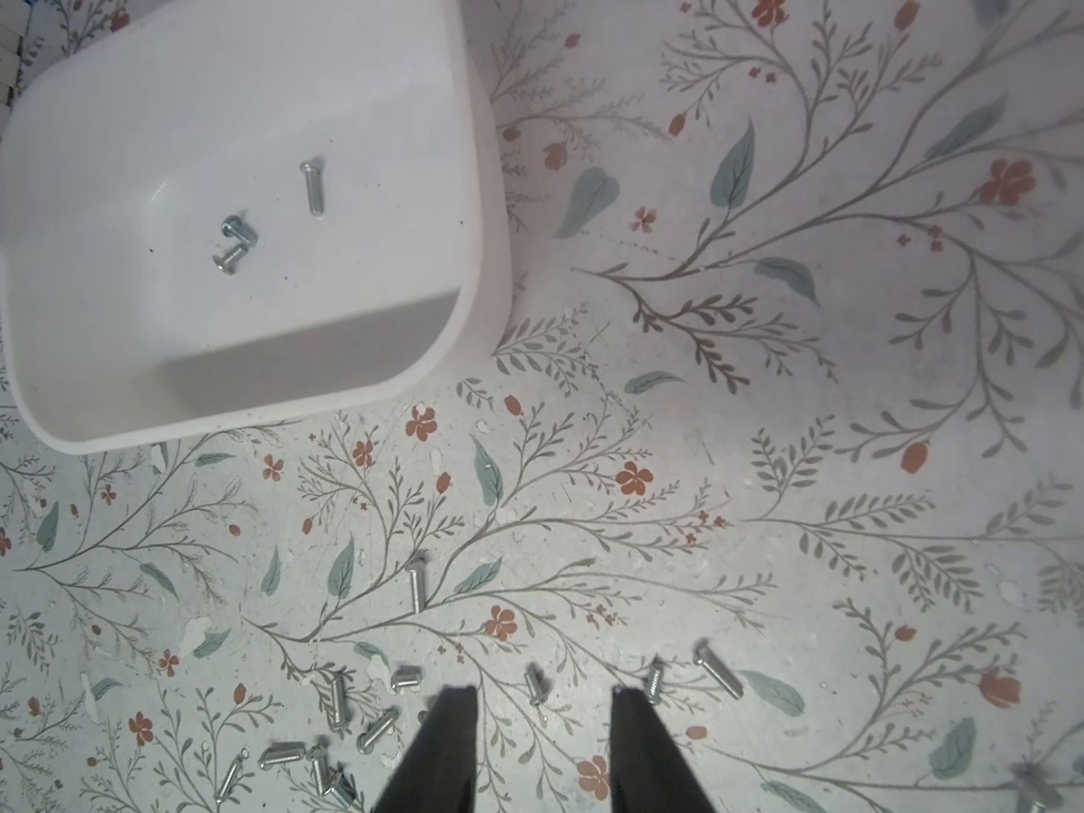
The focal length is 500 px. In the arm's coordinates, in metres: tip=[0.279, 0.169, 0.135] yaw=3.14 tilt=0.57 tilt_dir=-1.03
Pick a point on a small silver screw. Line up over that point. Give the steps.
Small silver screw: at (385, 720)
Spot straight below the gripper: (635, 568)
Gap right in the picture ≈ -0.121 m
Gap up in the picture ≈ -0.077 m
Picture right, in the arm's axes = (cos(yaw), sin(yaw)) = (cos(3.14), sin(3.14)) = (-1.000, 0.002)
Picture up, in the arm's axes = (-sin(yaw), cos(yaw)) = (-0.002, -1.000)
Move = gap right · picture right + gap up · picture up = -0.121 · (-1.000, 0.002) + (-0.077) · (-0.002, -1.000) = (0.121, 0.077) m
Goal = tip + move = (0.279, 0.169) + (0.121, 0.077) = (0.400, 0.246) m
Length of the move = √(0.121² + 0.077²) = 0.143 m
Lined up to begin with (within 0.02 m)? 0.143 ≥ 0.02, so no
